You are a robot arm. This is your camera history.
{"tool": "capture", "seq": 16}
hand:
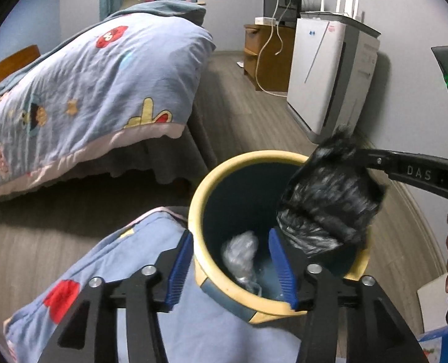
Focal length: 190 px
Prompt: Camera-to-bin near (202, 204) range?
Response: roughly 25.4 cm

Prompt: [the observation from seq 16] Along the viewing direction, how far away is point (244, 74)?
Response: roughly 150.3 cm

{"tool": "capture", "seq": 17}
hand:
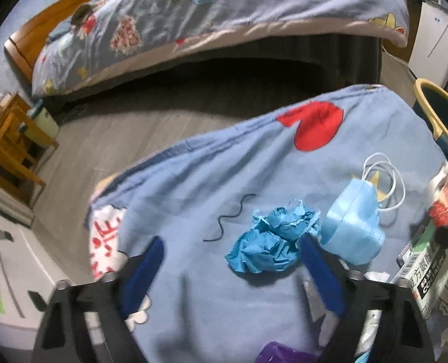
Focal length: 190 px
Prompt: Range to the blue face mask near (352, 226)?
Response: roughly 11.0 cm

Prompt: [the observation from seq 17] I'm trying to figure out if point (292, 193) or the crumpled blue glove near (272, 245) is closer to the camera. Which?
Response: the crumpled blue glove near (272, 245)

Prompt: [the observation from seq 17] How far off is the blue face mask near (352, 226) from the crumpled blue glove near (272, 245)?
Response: roughly 6.1 cm

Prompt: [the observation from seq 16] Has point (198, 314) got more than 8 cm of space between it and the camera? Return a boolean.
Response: true

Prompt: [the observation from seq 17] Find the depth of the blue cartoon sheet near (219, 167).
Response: roughly 18.4 cm

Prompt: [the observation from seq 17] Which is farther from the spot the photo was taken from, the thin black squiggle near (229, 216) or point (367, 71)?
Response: point (367, 71)

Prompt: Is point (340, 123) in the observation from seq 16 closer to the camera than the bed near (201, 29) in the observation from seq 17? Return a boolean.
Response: false

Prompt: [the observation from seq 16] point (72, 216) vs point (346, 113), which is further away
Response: point (346, 113)

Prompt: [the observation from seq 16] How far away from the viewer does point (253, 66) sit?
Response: roughly 117.1 cm

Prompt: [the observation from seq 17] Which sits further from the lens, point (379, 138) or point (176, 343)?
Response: point (379, 138)

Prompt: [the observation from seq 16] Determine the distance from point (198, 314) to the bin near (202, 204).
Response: roughly 14.4 cm

